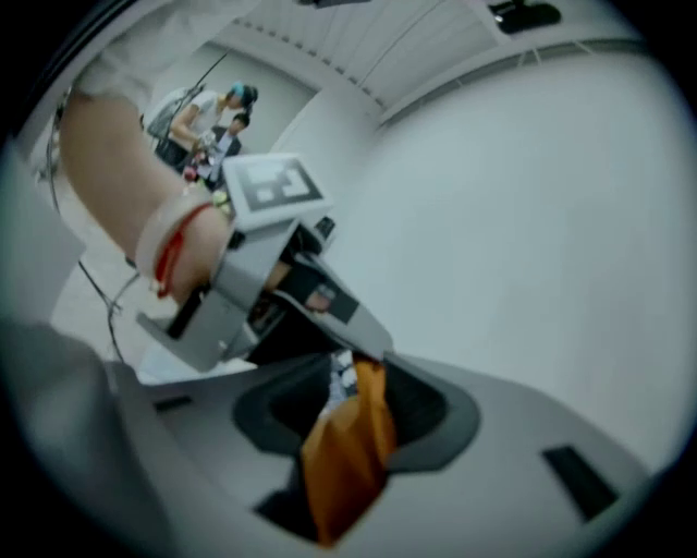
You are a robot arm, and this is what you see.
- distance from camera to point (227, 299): 9.9 cm
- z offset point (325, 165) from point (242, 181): 185.1 cm
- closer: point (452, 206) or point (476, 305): Point (476, 305)
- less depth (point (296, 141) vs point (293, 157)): Point (293, 157)
